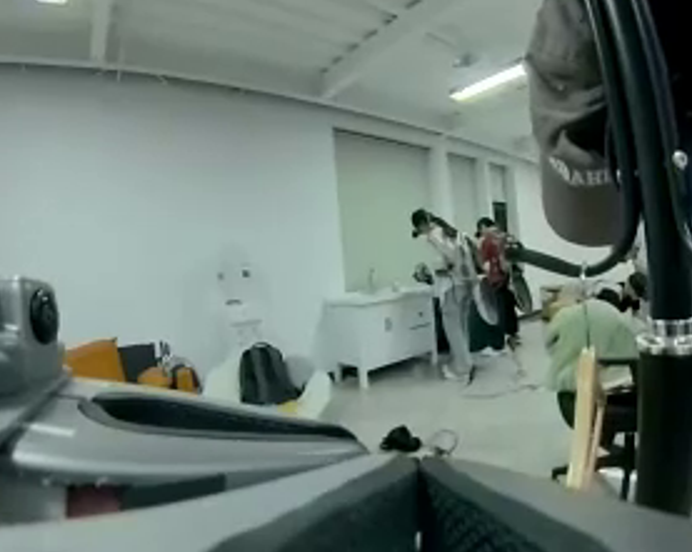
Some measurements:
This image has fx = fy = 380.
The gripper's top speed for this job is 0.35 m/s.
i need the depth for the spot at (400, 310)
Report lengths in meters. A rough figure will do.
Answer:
Roughly 3.5 metres.
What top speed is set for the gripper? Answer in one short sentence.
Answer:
The gripper's top speed is 0.35 m/s.
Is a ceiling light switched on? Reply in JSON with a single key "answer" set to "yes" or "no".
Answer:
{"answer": "yes"}
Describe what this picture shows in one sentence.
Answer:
A white-walled room with people standing near a white cabinet, a dark backpack by the wall, and a cap hanging from a black pole on the right, seen past grey equipment in the foreground.
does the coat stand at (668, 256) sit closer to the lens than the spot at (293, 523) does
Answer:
Nope.
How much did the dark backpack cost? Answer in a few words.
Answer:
Can't tell from the photo.
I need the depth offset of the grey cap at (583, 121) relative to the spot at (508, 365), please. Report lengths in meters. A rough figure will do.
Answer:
Roughly -3.1 metres.
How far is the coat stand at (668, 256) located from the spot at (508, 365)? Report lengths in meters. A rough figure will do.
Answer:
Roughly 3.5 metres.
